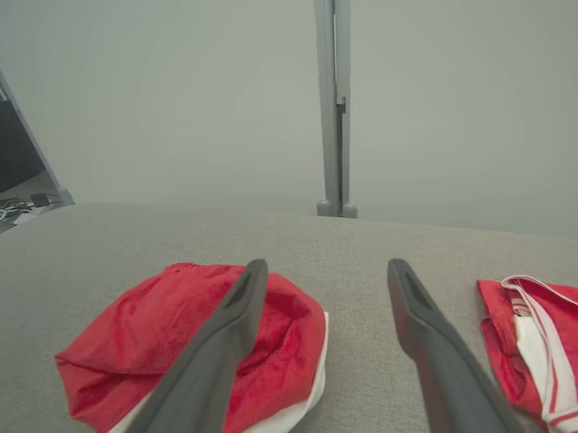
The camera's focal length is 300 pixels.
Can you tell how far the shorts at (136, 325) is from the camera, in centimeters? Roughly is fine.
approx. 22 cm
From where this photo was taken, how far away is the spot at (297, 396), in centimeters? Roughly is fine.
approx. 18 cm
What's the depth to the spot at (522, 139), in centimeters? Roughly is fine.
approx. 58 cm
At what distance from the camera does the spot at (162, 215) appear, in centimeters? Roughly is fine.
approx. 55 cm
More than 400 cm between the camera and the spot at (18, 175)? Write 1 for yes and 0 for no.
0
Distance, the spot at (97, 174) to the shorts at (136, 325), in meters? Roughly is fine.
approx. 1.00 m
